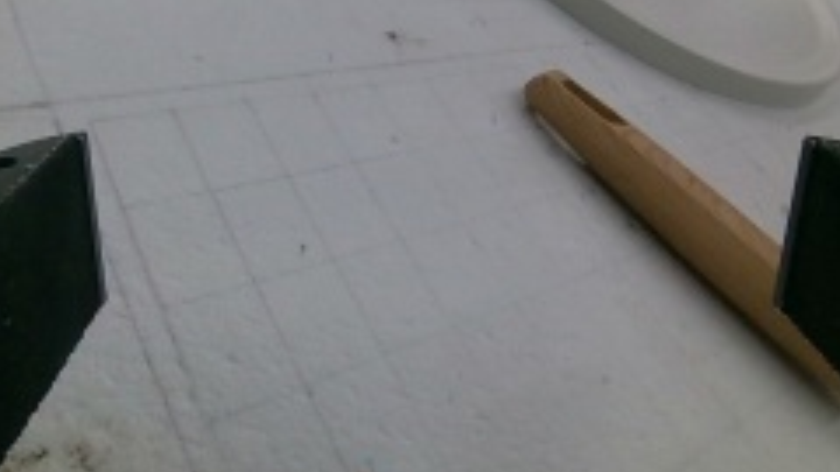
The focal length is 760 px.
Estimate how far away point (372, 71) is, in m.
0.221
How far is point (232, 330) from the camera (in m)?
0.149
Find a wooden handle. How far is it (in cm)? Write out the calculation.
Pixel: (722, 246)
Edge pixels: (679, 255), (727, 204)
Size in pixels = sqrt((727 - 679)^2 + (255 - 204)^2) = 70 px
Physical size ≈ 1.9 cm
Depth = focal length * physical size / size in pixels = 760 * 1.9 / 70 = 20.6 cm
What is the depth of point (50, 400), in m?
0.127
